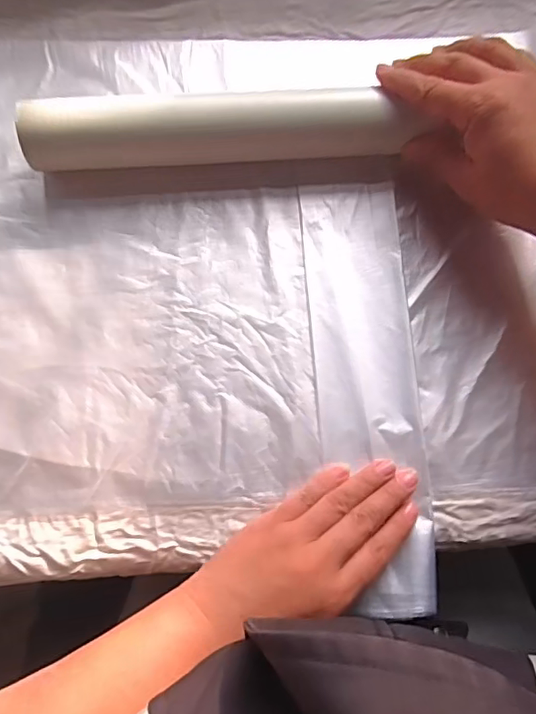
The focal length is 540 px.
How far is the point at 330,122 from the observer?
341 millimetres

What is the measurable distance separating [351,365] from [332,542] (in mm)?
108

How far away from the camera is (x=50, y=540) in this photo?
12.31 inches

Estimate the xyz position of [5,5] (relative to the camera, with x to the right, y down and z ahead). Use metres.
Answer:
(-0.177, -0.238, 0.392)

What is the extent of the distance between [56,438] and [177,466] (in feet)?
0.24

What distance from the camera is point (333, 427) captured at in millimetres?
322

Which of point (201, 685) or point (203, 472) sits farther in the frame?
point (203, 472)

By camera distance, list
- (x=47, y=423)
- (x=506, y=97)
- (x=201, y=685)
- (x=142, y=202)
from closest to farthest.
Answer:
1. (x=201, y=685)
2. (x=506, y=97)
3. (x=47, y=423)
4. (x=142, y=202)

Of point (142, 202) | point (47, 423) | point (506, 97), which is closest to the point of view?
point (506, 97)

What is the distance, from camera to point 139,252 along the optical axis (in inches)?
13.76

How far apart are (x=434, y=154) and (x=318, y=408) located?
16.7 cm

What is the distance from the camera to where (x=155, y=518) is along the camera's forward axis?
1.030 ft

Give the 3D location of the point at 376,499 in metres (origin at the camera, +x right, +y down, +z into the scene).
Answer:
(0.061, 0.081, 0.298)

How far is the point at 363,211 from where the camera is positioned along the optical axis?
0.36 meters

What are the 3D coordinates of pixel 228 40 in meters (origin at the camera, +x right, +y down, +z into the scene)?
(-0.026, -0.215, 0.384)

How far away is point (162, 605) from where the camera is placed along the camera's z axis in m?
0.28

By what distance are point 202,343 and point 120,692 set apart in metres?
0.19

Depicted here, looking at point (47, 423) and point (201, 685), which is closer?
point (201, 685)

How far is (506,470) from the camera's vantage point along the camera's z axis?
1.037 feet

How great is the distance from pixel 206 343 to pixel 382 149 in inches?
6.45

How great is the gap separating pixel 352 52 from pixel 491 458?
0.28 meters

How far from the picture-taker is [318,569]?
272mm

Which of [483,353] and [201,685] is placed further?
[483,353]
